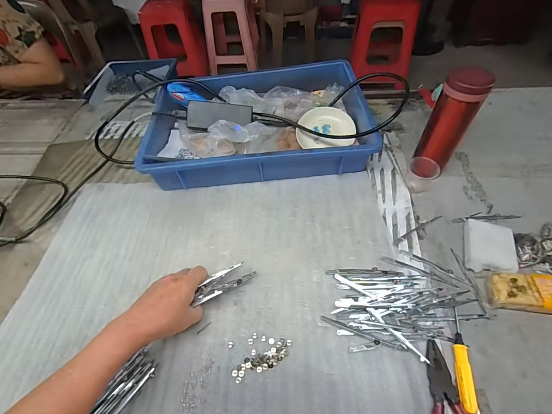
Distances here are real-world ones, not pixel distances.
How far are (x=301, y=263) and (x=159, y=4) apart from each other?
173.4cm

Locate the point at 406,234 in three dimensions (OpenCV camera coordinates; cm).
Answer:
(21.3, 4.4, 45.9)

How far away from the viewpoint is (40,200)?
0.550 metres

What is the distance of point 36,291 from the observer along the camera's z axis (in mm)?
438

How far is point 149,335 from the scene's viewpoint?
31.3 cm

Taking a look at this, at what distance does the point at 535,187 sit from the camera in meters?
0.497

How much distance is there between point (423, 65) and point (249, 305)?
7.588 ft

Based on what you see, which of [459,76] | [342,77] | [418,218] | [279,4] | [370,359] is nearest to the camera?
[370,359]

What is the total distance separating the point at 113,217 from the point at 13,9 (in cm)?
69.4

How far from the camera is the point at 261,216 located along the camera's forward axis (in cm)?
49.8

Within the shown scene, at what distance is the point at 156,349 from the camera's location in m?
0.371

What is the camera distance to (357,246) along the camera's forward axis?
0.450 metres

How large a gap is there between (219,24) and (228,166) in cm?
166.9

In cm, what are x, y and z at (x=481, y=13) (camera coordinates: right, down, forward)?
(125.0, -117.5, 170.9)

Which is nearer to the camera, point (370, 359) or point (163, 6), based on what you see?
point (370, 359)

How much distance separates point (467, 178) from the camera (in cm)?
51.7

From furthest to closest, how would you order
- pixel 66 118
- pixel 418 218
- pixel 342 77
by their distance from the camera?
pixel 66 118
pixel 342 77
pixel 418 218

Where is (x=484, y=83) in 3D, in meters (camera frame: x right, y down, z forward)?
(0.286, -0.170, 0.387)

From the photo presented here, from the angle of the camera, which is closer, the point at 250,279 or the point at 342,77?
the point at 250,279

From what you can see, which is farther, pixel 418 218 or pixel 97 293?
pixel 418 218

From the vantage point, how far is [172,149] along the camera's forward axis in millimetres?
578

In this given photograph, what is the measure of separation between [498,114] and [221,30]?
5.642 ft

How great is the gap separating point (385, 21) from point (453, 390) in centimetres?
156.4
